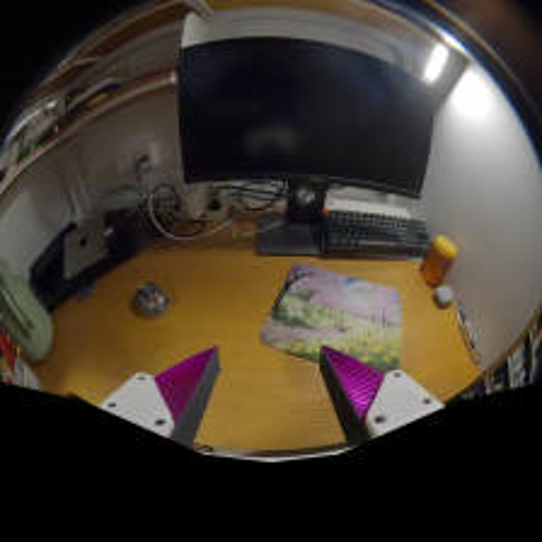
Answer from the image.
Looking at this photo, is the spot at pixel (x=206, y=424) farther from the camera than the spot at pixel (x=354, y=320)? (yes/no)
Answer:
no
From the camera, how far is the spot at pixel (x=100, y=344)?
Answer:
30.7 centimetres
Now determine: the spot at pixel (x=347, y=293) or the spot at pixel (x=286, y=366), which is farther from the camera?
Answer:
the spot at pixel (x=347, y=293)
The spot at pixel (x=368, y=291) is how far from the camera?
Answer:
43.5 centimetres
Looking at this photo, what's the depth of the spot at pixel (x=231, y=248)?
Answer:
53.0 centimetres
Could you work out the distance between the spot at pixel (x=231, y=248) and the spot at pixel (x=368, y=291)?
Answer:
34.9 centimetres
Give an estimate of the distance between the spot at pixel (x=100, y=344) and the spot at pixel (x=286, y=366).
Answer:
38.2 centimetres
How far is the spot at pixel (x=354, y=320) located from the spot at pixel (x=206, y=424)?
Answer:
32.3 centimetres
